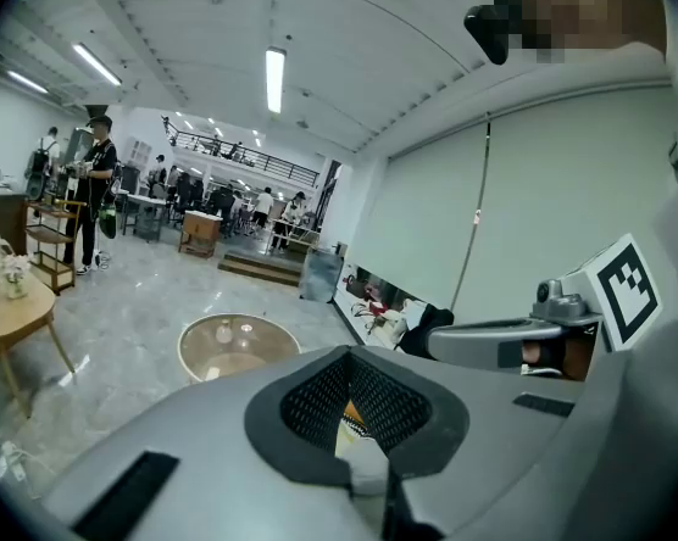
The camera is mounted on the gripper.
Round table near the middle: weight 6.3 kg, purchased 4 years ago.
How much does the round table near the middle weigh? 6.3 kg
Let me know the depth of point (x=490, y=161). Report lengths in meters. approx. 1.07m
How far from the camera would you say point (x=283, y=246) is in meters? approx. 4.54m
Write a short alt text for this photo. A wide-angle view past a grey gripper into a bright, busy workspace with a shiny floor.
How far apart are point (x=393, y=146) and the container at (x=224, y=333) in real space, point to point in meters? approx. 2.91m
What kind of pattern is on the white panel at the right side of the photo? A black and white square marker
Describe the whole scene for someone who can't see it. A grey gripper fills the bottom of a fisheye view of a large indoor room with pale walls and a glossy tiled floor. A round table stands just beyond the gripper, and a person in dark clothes stands on the left near a wooden shelf. Further back are desks, more people and an upper level with a railing.
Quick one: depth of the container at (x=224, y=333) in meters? approx. 0.80m
